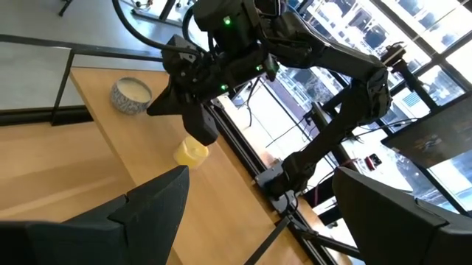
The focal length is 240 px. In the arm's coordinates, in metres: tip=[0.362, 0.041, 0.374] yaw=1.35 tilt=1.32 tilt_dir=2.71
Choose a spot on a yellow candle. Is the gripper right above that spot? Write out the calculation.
Yellow candle: pixel (191, 153)
Going straight down, the gripper lands: below the picture
Offset right in the picture ≈ 0.047 m
Offset up in the picture ≈ 0.204 m
Picture right, in the arm's axes = (cos(yaw), sin(yaw)) = (cos(1.35), sin(1.35)) = (0.219, 0.976)
Picture up, in the arm's axes = (-sin(yaw), cos(yaw)) = (-0.976, 0.219)
Move = offset right × picture right + offset up × picture up = 0.047 × (0.219, 0.976) + 0.204 × (-0.976, 0.219) = (-0.189, 0.091) m
New position = tip + move = (0.362, 0.041) + (-0.189, 0.091) = (0.173, 0.132) m
Distance to move = √((-0.189)² + 0.091²) = 0.210 m
Lined up (within 0.02 m)? 0.210 ≥ 0.02, so no
